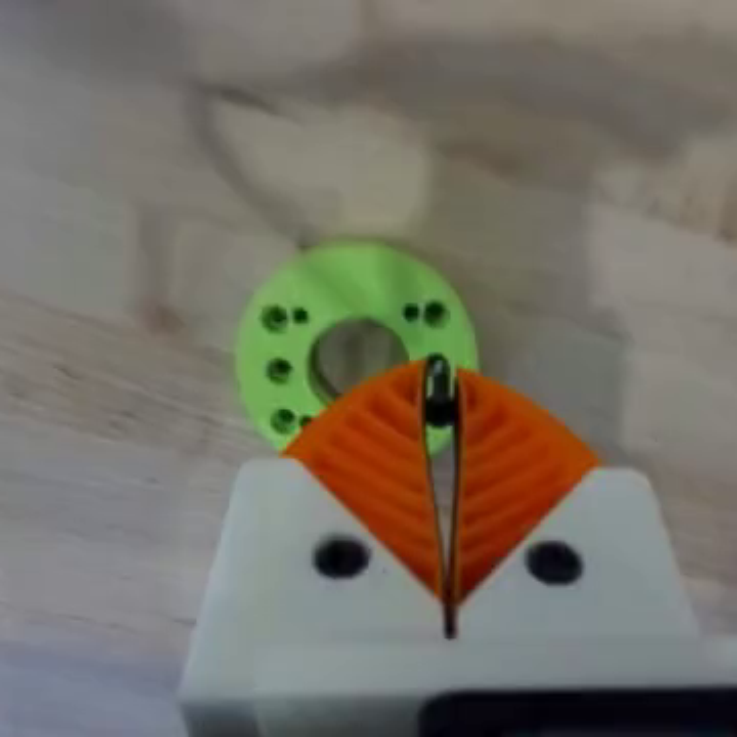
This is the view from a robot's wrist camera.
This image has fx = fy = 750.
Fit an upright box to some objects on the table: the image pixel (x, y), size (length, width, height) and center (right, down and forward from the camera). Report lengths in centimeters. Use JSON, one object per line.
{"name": "green plastic ring", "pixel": [328, 285], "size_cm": [9.2, 6.5, 2.5], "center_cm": [-1.0, -1.7, 30.1]}

